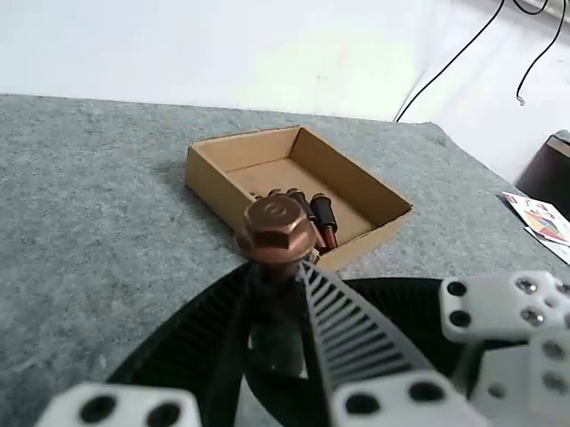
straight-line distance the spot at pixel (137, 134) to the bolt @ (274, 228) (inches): 11.8
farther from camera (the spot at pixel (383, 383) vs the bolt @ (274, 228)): bolt @ (274, 228)
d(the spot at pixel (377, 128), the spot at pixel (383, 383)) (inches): 21.0
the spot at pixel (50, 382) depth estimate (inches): 7.4
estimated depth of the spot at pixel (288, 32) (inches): 20.8
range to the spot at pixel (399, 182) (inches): 18.2
